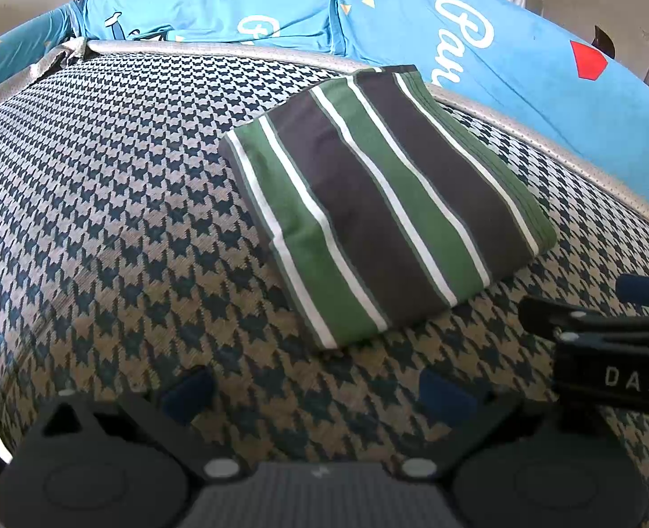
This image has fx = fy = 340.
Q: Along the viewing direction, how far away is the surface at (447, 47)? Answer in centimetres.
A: 34 centimetres.
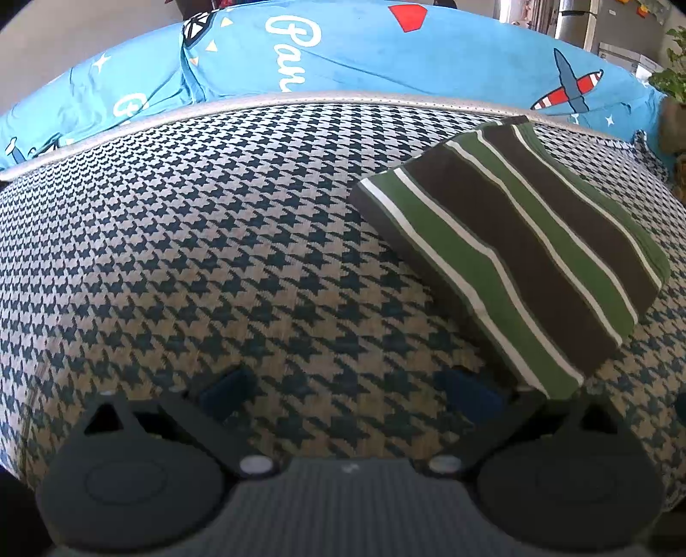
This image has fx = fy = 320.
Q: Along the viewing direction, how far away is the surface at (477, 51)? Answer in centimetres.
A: 36 centimetres.
